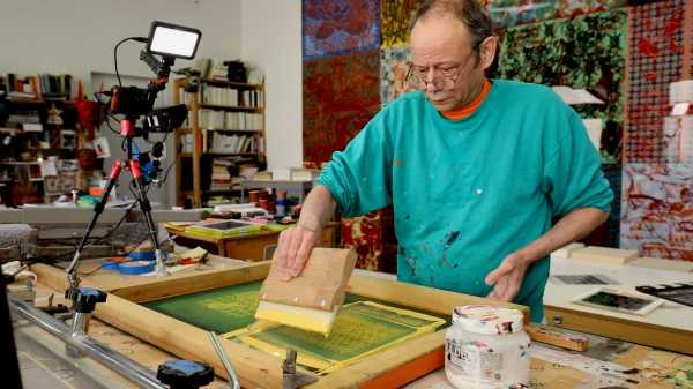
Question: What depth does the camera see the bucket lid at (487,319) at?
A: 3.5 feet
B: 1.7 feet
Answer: A: 3.5 feet

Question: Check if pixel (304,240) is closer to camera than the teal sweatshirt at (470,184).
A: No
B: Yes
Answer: B: Yes

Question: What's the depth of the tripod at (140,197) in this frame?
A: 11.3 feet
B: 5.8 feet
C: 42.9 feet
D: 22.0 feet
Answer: B: 5.8 feet

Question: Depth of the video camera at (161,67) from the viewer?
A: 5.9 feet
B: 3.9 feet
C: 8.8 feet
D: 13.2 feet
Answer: A: 5.9 feet

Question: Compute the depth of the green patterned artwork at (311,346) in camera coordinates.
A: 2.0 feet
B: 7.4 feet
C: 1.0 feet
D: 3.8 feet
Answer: D: 3.8 feet

